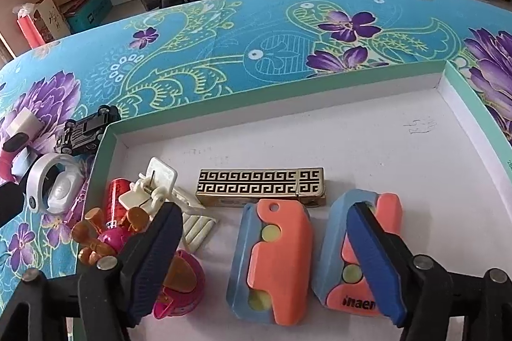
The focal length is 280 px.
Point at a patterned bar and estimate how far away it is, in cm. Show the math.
Position in the image: (218, 187)
Edges: (197, 187), (324, 187)
Apparent span = 324 − 197 = 127 px
True span ≈ 7.9 cm
Distance from the camera = focal length × true span ÷ apparent span = 280 × 7.9 ÷ 127 = 17.4 cm
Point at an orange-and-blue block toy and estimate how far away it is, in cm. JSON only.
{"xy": [270, 270], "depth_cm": 13.2}
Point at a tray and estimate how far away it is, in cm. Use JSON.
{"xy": [410, 131], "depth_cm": 19.4}
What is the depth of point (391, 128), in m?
0.199
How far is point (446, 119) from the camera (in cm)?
19.5
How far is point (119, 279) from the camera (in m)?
0.066
